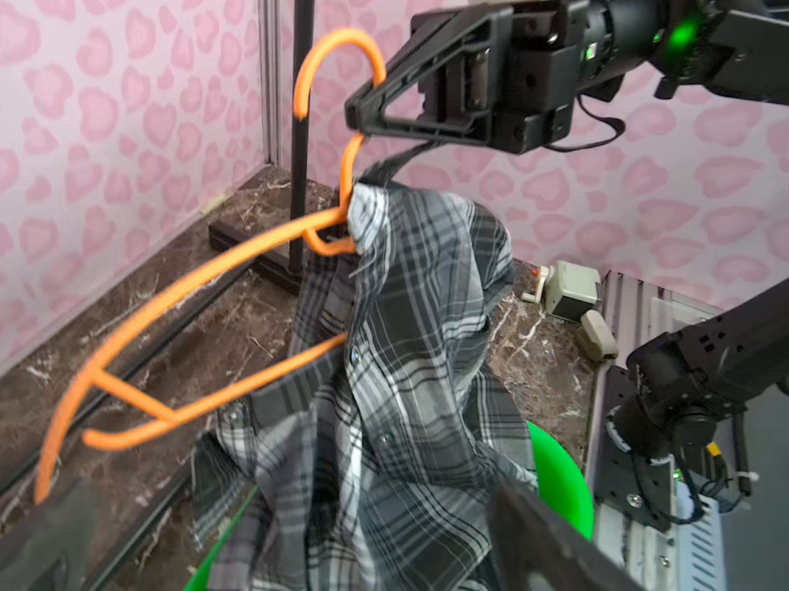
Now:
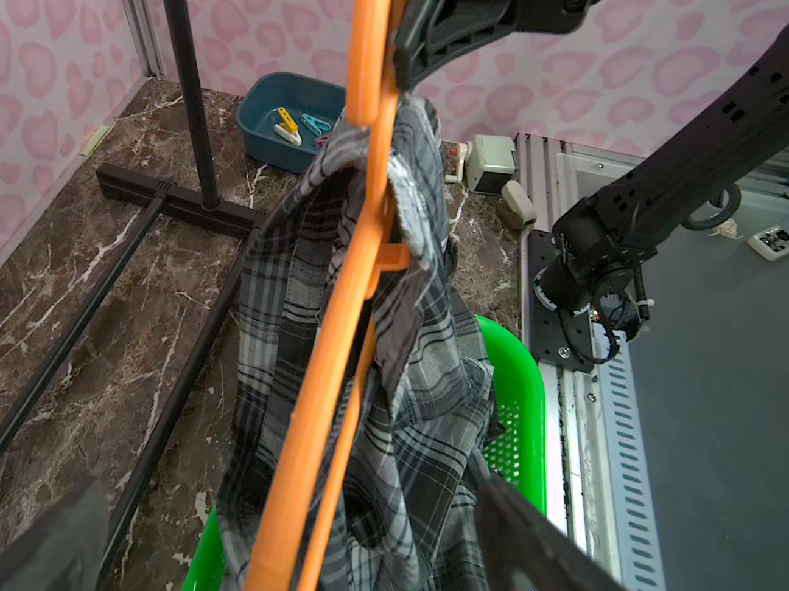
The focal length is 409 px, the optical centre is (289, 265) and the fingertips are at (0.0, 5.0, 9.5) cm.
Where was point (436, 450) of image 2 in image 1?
[457, 527]
